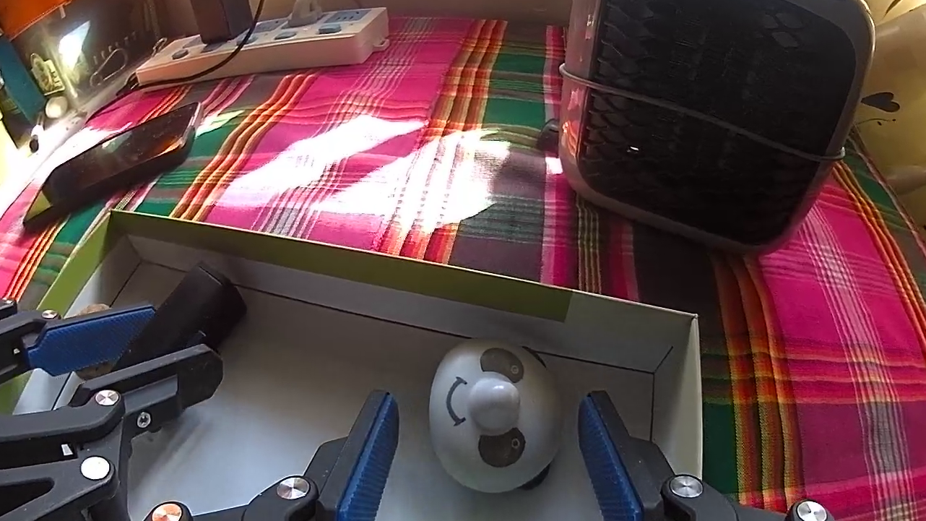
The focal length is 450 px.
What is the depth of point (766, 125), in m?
0.124
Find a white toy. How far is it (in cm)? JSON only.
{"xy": [493, 416], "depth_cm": 10.8}
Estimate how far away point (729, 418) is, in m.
0.133
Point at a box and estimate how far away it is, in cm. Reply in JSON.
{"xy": [336, 324], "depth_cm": 15.0}
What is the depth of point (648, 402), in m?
0.134
